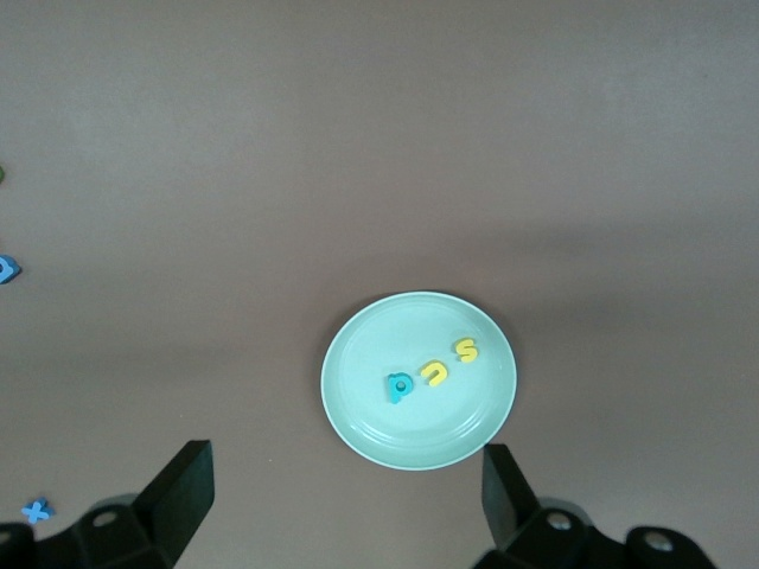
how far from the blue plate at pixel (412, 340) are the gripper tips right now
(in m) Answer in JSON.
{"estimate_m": 0.311}
